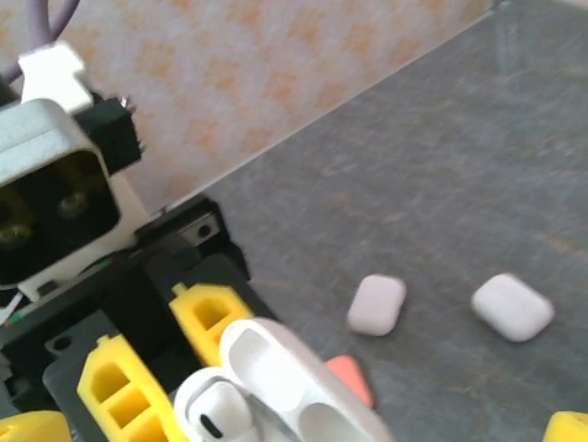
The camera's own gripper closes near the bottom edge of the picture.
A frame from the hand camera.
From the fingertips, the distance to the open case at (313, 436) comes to 1.3 inches.
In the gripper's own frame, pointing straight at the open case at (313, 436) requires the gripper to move down.
